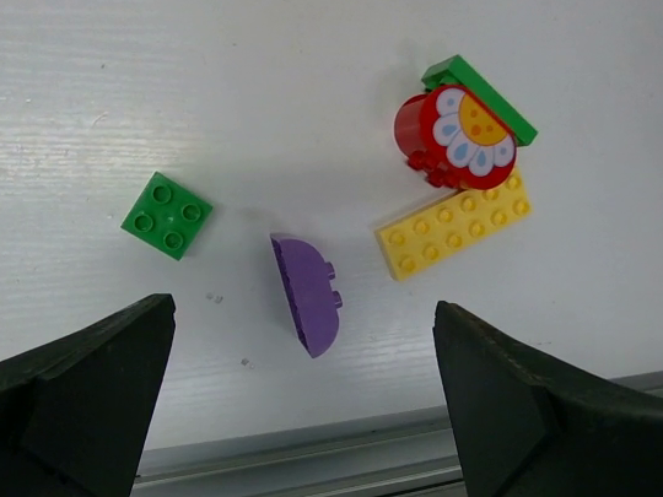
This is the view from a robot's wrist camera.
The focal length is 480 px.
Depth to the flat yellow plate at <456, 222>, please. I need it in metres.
0.282 metres

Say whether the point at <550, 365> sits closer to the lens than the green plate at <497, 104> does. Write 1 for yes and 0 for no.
1

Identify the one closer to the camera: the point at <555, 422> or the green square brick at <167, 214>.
The point at <555, 422>

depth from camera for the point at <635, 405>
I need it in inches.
2.7 inches

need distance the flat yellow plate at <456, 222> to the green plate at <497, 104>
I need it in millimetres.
68 millimetres

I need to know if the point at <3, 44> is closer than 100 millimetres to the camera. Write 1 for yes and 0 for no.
0

